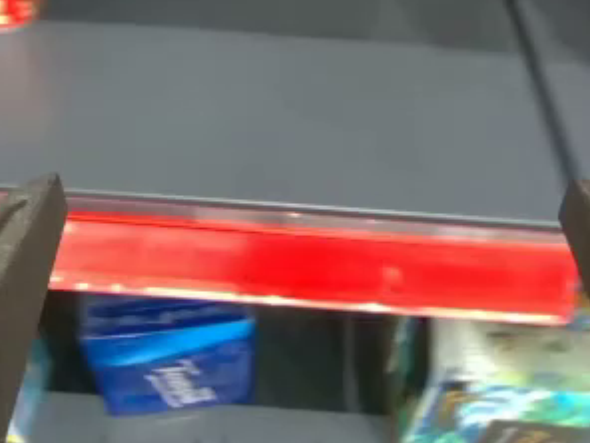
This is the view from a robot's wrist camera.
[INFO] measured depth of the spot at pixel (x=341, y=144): 33.0 centimetres
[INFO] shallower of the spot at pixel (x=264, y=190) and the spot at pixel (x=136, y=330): the spot at pixel (x=264, y=190)
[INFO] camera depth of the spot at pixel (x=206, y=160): 31.6 centimetres
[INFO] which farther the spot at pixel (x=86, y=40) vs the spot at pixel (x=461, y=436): the spot at pixel (x=461, y=436)
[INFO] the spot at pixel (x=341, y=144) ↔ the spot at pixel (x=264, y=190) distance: 5.1 centimetres
